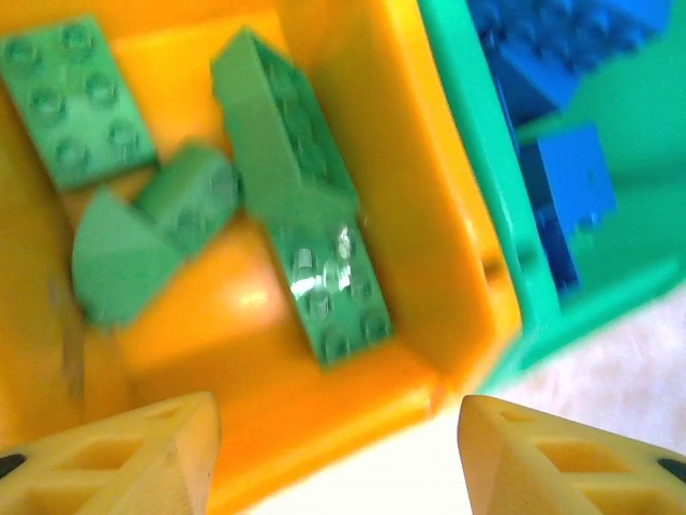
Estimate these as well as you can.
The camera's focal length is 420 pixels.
Operator: Splitting the picture with one vertical line so the green lego near column 72, row 99 and the blue brick near column 565, row 172 land on different sides, which side gets the blue brick near column 565, row 172: right or left?
Robot: right
Operator: With x set to the green lego near column 72, row 99's center column, would img[:, x:] contain the blue brick near column 565, row 172's center?
Robot: yes
Operator: If only the left half of the picture were blacked out, would the orange-yellow bin near column 222, row 333 be mostly blacked out too?
Robot: yes
